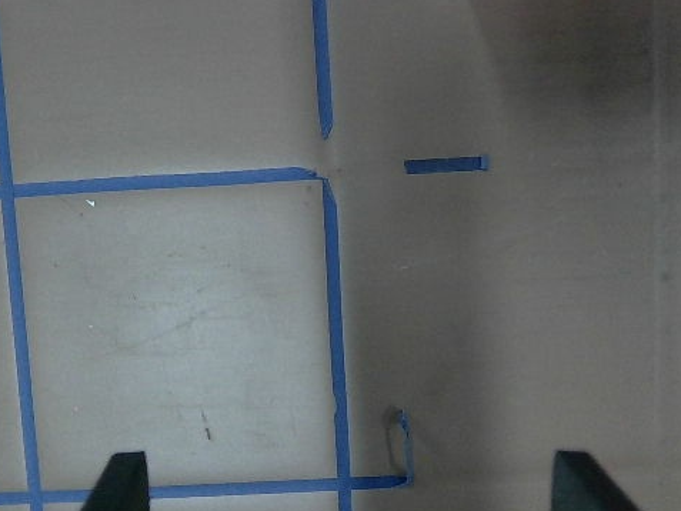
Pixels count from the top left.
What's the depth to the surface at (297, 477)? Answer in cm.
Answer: 51.6 cm.
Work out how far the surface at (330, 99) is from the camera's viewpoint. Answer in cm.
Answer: 47.9 cm.
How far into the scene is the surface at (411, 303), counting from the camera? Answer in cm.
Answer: 50.1 cm.
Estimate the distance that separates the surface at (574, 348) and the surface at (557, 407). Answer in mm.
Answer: 46 mm.
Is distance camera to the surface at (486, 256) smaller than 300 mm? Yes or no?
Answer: No.
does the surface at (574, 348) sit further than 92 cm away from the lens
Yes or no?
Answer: No.
